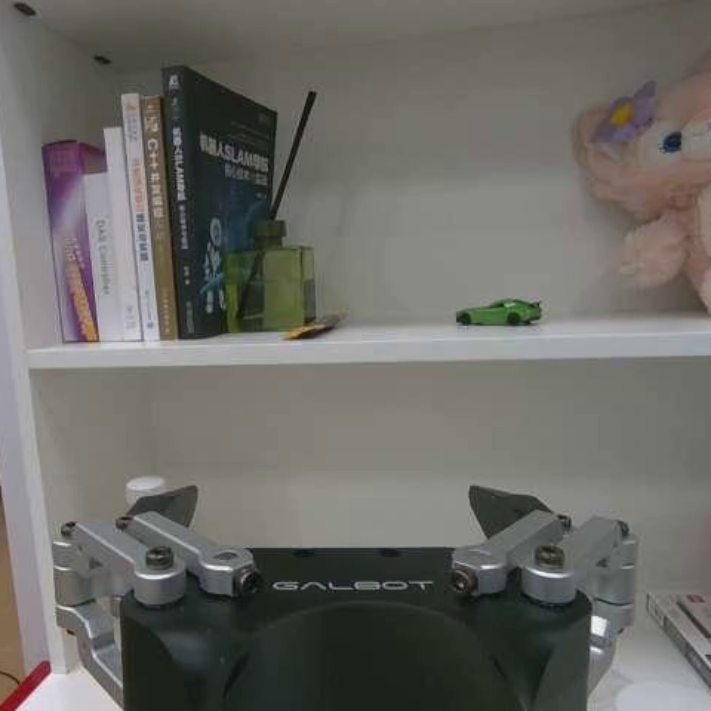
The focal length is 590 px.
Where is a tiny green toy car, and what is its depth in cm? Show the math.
Pixel: (498, 311)
Edge pixels: (458, 312), (541, 312)
Apparent size = 541 - 458 = 83 px
Real size ~ 7.8 cm
Depth = focal length * real size / apparent size = 590 * 7.8 / 83 = 55.4 cm
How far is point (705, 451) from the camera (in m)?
0.676
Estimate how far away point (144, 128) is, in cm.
56.0
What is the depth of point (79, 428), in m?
0.647
